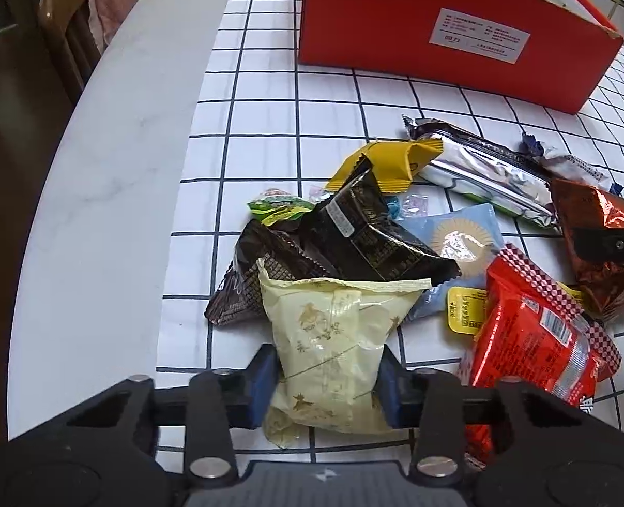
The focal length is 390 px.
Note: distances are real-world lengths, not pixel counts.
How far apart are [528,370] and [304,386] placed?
0.332 feet

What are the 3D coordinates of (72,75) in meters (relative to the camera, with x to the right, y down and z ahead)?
(-0.357, -0.264, 0.449)

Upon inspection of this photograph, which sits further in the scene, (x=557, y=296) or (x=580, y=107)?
(x=580, y=107)

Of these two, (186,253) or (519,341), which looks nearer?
(519,341)

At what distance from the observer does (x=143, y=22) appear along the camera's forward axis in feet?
1.095

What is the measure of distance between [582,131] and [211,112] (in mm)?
343

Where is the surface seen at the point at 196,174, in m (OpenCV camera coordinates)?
(-0.072, -0.049, 0.232)

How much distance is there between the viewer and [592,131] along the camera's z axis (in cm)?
30.4

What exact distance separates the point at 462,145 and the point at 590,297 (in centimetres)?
13.0

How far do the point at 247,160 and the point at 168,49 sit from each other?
0.559 ft

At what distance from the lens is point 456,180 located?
0.231m

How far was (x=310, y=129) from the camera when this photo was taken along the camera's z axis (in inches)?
10.15

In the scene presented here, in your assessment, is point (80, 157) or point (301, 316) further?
point (80, 157)

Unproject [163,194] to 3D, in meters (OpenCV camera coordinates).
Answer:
(-0.091, -0.036, 0.224)

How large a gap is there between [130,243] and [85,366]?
74 millimetres

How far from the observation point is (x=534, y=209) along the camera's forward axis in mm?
220

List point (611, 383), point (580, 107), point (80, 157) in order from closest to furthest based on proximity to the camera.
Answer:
point (611, 383), point (80, 157), point (580, 107)

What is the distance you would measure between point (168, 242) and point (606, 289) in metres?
0.259

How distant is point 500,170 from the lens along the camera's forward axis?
0.228 meters

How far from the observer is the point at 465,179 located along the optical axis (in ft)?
0.747

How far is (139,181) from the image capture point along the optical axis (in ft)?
0.747

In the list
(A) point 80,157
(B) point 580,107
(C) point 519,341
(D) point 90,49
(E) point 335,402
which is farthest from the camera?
(D) point 90,49

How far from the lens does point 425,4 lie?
0.234 meters
